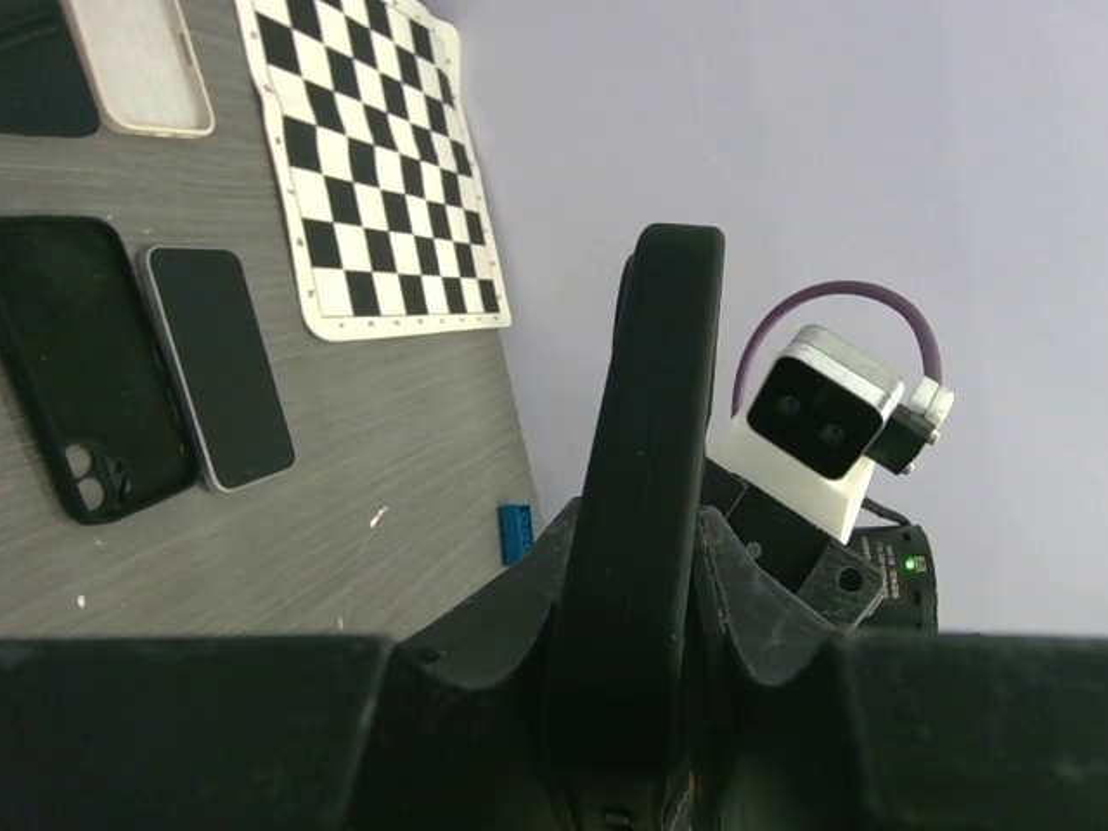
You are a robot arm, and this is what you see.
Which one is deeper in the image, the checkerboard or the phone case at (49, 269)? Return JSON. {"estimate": "checkerboard"}
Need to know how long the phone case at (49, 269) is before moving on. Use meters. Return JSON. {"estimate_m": 0.151}
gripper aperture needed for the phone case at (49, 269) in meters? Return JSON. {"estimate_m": 0.076}
